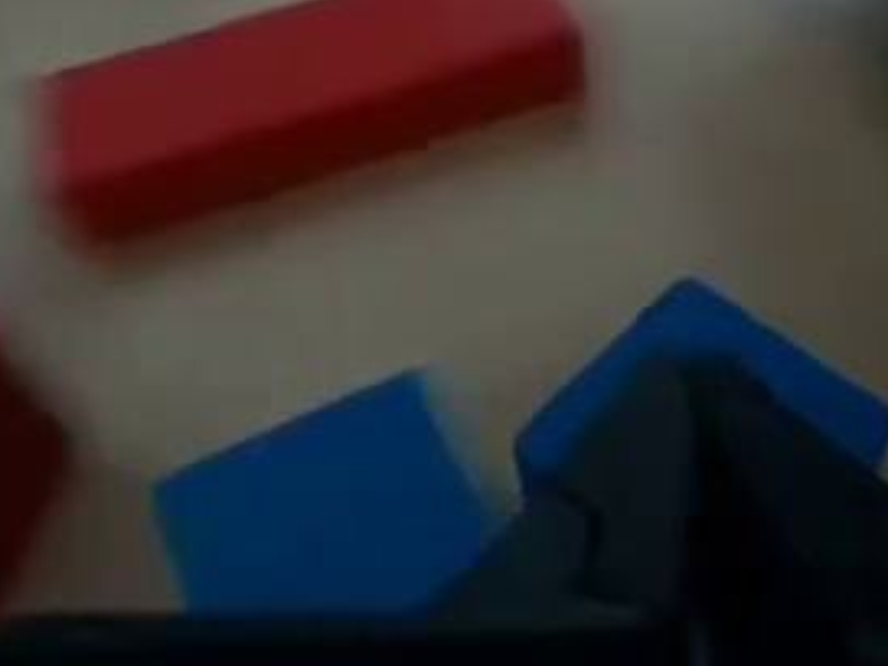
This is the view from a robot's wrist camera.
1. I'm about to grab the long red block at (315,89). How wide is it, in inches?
It's about 1.2 inches across.
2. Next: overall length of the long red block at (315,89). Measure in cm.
8.3 centimetres end to end.
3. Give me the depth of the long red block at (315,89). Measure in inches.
The camera is 6.4 inches from the long red block at (315,89).
